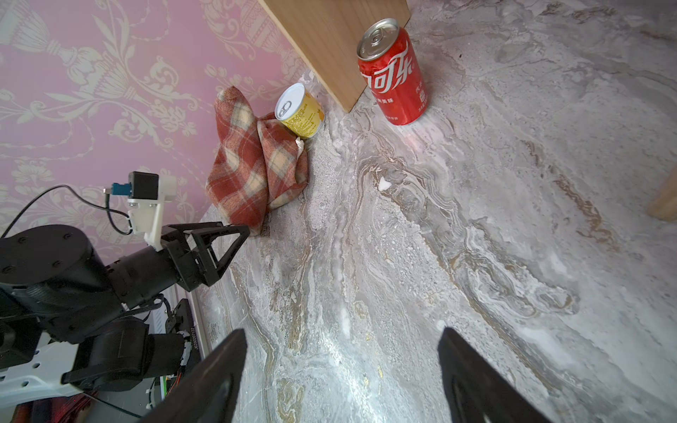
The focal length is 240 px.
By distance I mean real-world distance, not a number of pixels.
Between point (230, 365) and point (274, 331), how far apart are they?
0.305 m

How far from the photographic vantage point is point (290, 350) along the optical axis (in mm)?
331

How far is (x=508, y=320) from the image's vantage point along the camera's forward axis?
217 mm

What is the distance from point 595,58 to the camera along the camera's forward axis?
253mm

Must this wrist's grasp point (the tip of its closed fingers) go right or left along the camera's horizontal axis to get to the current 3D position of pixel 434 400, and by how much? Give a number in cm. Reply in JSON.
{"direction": "right", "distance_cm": 9.1}

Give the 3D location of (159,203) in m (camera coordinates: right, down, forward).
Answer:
(-0.223, -0.004, 0.296)

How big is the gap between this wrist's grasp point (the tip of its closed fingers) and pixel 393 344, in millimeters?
199

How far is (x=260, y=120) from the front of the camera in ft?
1.563

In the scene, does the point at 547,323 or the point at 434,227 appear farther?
the point at 434,227

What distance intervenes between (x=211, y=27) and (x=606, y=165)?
65.3 centimetres

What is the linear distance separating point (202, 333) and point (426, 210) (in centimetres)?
45.5

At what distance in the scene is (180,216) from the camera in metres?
0.636

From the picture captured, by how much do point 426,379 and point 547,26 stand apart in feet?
1.348

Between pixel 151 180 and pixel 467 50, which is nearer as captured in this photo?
pixel 151 180

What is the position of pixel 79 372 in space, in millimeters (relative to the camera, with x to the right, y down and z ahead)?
(-356, 212, 327)

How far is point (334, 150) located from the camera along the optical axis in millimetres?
426

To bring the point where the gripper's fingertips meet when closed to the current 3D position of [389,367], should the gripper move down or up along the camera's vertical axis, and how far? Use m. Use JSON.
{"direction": "down", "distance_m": 0.110}

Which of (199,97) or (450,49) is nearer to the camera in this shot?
(450,49)

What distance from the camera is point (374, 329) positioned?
0.279 metres

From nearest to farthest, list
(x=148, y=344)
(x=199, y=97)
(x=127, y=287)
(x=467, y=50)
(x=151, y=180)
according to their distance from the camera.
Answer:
1. (x=127, y=287)
2. (x=151, y=180)
3. (x=467, y=50)
4. (x=148, y=344)
5. (x=199, y=97)

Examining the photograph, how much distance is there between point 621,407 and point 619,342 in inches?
1.61

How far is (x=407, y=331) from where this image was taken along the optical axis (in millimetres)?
260

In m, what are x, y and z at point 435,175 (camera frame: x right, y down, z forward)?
(0.125, -0.039, 0.305)

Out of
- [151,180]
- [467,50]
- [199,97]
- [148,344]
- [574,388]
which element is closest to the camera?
[574,388]

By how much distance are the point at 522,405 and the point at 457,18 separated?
18.80 inches

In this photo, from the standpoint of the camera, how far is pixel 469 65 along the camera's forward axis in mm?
334

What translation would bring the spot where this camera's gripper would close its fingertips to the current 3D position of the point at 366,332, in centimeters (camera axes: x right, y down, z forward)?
(3.3, 8.8, 18.7)
